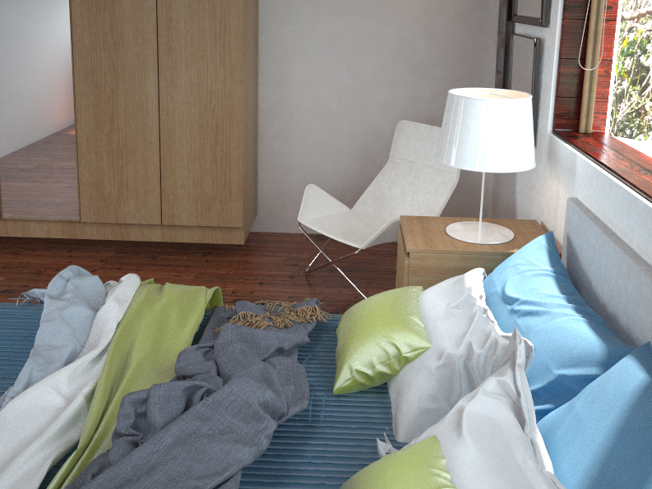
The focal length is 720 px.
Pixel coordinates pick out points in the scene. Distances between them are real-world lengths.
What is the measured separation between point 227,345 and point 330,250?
211cm

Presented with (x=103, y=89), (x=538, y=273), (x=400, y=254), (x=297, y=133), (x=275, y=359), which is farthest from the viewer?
(x=297, y=133)

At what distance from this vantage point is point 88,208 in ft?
12.8

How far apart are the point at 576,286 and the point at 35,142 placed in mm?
2803

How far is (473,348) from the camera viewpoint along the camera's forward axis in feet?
6.64

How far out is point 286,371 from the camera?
220 cm

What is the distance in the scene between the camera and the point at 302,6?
13.3ft

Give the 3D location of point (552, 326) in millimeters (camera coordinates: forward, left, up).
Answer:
(2118, -657, -234)

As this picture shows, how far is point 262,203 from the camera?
447 centimetres

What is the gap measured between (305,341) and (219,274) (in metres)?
1.59

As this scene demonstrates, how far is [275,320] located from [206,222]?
1.51m

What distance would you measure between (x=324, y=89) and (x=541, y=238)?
199 centimetres

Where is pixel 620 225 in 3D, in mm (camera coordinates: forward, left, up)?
(2264, -931, 60)

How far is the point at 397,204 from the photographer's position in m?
3.87

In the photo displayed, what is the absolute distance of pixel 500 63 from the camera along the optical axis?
392 centimetres

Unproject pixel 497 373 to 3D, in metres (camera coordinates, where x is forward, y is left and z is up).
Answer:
(1.82, -0.42, -0.31)

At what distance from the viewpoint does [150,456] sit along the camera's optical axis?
1.69m

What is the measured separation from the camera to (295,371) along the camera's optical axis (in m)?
2.20

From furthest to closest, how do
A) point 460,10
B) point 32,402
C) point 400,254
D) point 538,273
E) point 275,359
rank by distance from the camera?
point 460,10 → point 400,254 → point 538,273 → point 275,359 → point 32,402

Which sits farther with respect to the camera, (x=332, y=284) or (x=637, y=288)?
(x=332, y=284)

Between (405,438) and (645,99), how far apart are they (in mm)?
1385

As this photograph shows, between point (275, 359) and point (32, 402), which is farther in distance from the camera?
point (275, 359)

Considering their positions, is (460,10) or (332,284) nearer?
(332,284)
